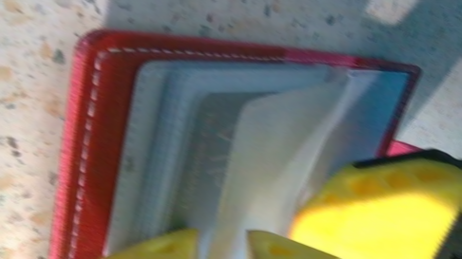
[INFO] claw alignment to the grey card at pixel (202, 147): left: 0.4 centimeters / up: 2.8 centimeters
